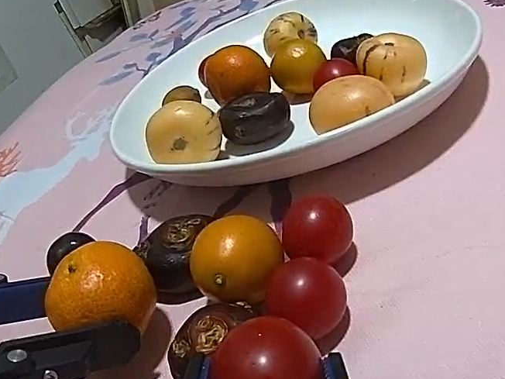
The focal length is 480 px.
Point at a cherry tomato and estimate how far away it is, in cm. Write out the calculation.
Pixel: (267, 374)
Edge pixels: (210, 375), (321, 375)
Apparent span = 321 − 210 = 111 px
Real span ≈ 2.7 cm
Distance = focal length × real span / apparent span = 480 × 2.7 / 111 = 11.7 cm
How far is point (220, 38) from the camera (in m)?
0.389
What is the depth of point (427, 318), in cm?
16.2
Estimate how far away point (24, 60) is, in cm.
135.1
